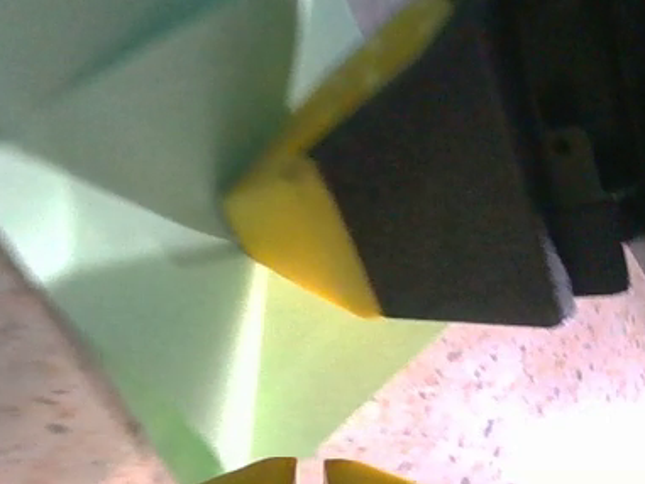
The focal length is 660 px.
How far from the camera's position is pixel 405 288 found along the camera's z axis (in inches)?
4.71

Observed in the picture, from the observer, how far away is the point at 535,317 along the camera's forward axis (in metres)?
0.120

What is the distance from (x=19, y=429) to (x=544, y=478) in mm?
168

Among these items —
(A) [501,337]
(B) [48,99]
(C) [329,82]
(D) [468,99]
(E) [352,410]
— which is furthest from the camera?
(A) [501,337]

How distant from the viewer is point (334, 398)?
164 millimetres

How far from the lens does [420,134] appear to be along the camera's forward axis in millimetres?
105

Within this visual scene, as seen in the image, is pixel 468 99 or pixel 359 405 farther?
pixel 359 405

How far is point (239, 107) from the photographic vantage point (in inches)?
5.75

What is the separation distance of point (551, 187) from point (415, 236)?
24mm

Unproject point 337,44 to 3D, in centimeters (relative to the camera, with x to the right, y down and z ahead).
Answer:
(0.4, -4.8, 16.3)

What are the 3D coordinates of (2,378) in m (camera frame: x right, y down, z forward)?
(-0.058, 0.025, 0.118)

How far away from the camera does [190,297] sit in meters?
0.139

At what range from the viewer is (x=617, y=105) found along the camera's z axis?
10.7 cm

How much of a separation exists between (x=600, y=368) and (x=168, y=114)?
7.09 inches

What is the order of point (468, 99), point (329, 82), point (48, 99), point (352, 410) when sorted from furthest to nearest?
point (352, 410)
point (329, 82)
point (48, 99)
point (468, 99)

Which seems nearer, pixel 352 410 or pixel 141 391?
pixel 141 391

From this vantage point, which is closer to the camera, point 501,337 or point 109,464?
point 109,464

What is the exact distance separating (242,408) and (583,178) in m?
0.087

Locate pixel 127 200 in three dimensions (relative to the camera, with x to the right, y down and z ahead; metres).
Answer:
(-0.039, -0.008, 0.131)

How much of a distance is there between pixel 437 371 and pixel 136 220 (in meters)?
0.098

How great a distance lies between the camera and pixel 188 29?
13.9 cm

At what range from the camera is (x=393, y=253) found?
0.381 ft
